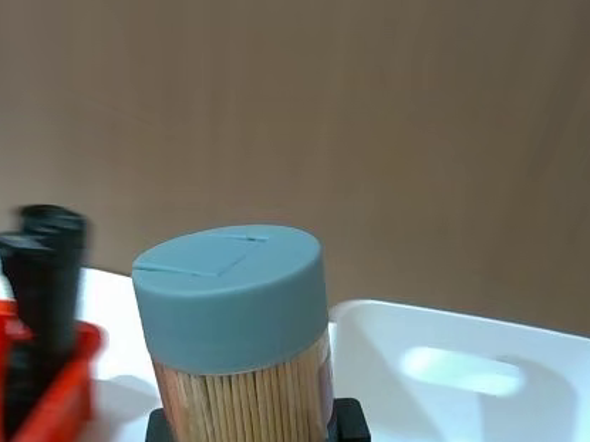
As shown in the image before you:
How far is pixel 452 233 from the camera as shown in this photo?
0.479 meters

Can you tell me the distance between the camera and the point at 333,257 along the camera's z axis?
51.0 centimetres

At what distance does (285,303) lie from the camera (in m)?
0.118

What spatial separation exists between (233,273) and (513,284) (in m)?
0.422

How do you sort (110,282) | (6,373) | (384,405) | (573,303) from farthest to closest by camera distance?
(110,282), (573,303), (384,405), (6,373)

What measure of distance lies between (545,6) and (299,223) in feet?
0.795

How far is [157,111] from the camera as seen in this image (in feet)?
1.559

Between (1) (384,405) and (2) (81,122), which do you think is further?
(2) (81,122)

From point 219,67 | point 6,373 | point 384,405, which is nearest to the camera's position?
point 6,373

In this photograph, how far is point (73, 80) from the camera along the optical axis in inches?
18.68

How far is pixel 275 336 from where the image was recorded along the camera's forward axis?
11.8 centimetres

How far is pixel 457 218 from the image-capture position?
0.472m

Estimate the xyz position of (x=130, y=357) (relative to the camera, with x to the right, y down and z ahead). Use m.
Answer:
(-0.140, 0.116, 0.460)

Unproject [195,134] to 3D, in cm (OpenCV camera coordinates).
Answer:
(-8.6, -7.4, 47.9)

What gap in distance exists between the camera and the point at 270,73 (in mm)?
444

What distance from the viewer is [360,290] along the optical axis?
0.520 m

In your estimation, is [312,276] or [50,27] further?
[50,27]

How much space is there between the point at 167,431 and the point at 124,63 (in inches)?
15.15

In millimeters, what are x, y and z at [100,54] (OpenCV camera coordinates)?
(-163, -139, 461)

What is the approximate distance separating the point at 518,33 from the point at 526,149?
8.6cm

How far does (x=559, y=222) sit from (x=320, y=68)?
22.2 centimetres

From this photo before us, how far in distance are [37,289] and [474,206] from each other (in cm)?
33.4

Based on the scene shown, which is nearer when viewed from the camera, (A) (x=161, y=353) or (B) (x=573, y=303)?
(A) (x=161, y=353)
